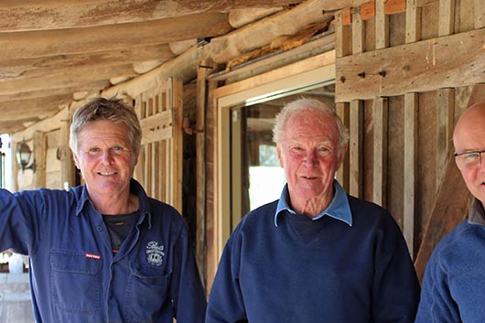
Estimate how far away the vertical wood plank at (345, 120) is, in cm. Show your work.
Opposite edges: (342, 102), (342, 186)
Physical size ≈ 36.9 cm
Size in pixels = 186 - 102 = 84 px
Focal length ≈ 680 px
Depth = focal length × physical size / size in pixels = 680 × 36.9 / 84 = 298.7 cm
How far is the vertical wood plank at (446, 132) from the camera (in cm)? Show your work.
Opposite edges: (440, 89), (438, 188)
Physical size ≈ 35.7 cm
Size in pixels = √((440 - 438)² + (188 - 89)²) = 99 px
Depth = focal length × physical size / size in pixels = 680 × 35.7 / 99 = 245.2 cm
